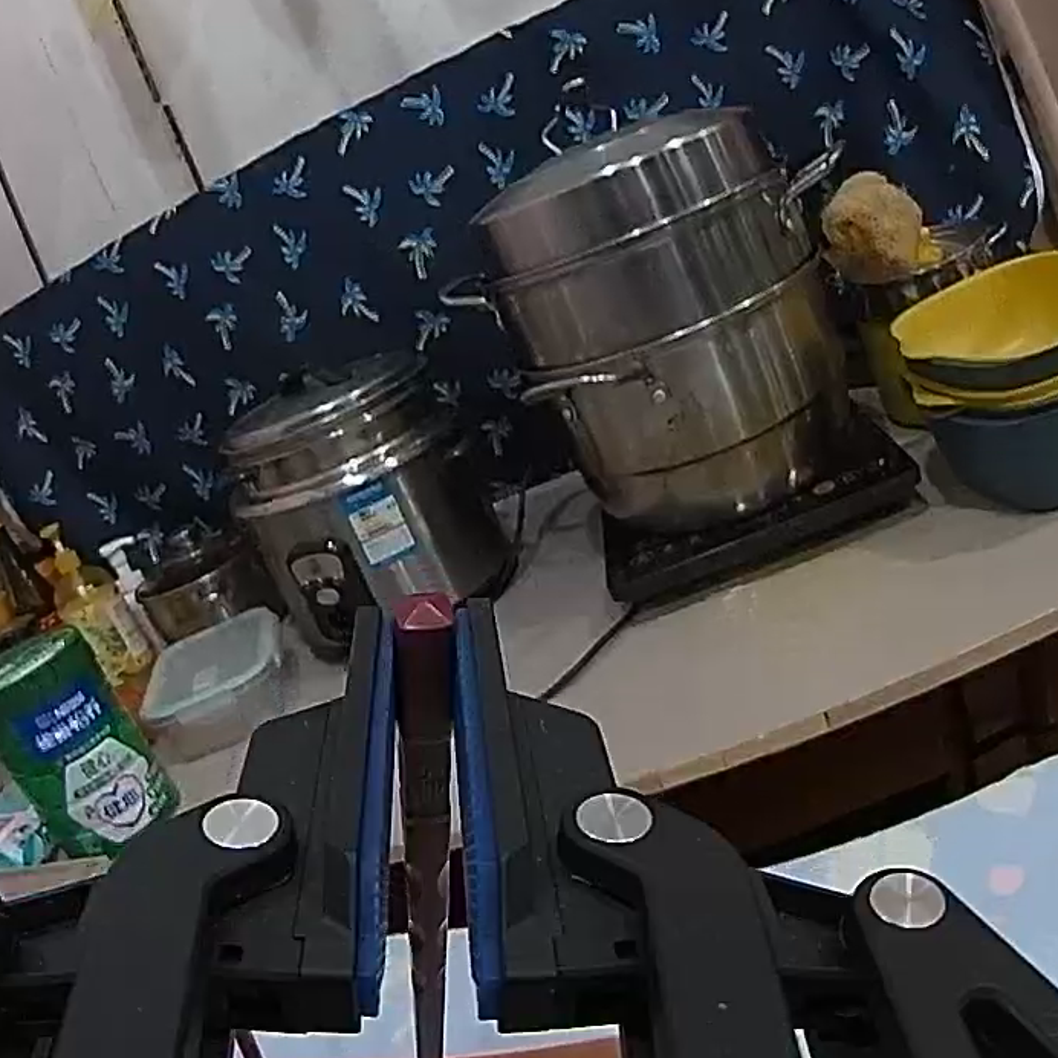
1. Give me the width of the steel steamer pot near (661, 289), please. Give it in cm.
26.6 cm.
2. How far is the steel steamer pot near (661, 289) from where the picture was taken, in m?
0.716 m.
